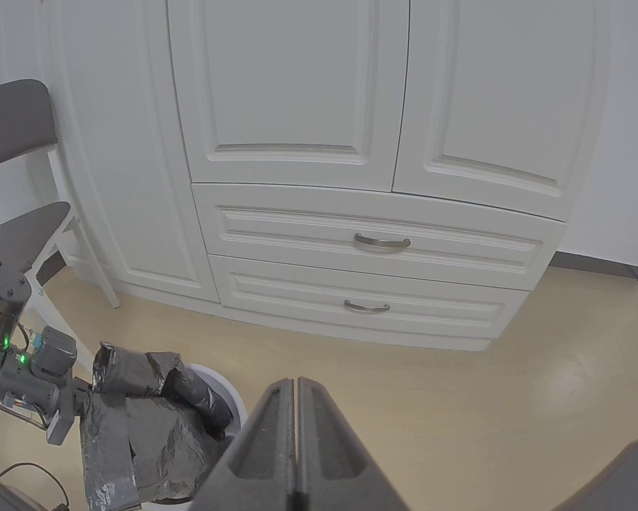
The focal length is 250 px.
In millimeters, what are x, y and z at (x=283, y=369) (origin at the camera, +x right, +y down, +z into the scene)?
(-89, 300, 609)

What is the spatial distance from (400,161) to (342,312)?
15.17 inches

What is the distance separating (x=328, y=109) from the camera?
362mm

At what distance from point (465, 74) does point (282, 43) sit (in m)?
0.285

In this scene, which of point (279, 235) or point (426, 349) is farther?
point (426, 349)

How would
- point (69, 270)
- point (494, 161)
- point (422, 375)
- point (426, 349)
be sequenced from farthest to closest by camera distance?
point (69, 270) → point (426, 349) → point (422, 375) → point (494, 161)

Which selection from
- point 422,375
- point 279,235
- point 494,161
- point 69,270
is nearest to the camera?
point 494,161

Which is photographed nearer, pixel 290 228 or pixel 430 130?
pixel 430 130

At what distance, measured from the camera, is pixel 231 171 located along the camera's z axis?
441 mm

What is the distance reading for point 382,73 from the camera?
32.0 cm

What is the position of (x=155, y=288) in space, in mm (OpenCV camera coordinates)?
(-529, 107, 694)

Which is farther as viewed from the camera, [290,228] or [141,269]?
[141,269]

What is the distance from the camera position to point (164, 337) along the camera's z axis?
0.647 metres

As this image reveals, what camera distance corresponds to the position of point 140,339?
62.6cm

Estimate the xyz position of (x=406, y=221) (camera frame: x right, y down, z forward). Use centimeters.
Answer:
(16.4, -6.4, 45.3)

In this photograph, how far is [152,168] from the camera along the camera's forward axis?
451 millimetres

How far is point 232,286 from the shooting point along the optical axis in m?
0.625

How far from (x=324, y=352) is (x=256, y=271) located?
0.295 meters

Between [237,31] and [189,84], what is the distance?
0.415 ft

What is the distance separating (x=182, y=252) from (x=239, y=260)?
165 mm

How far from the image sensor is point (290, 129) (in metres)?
0.387

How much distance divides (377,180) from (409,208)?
0.079 meters

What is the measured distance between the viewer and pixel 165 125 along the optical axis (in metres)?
0.394
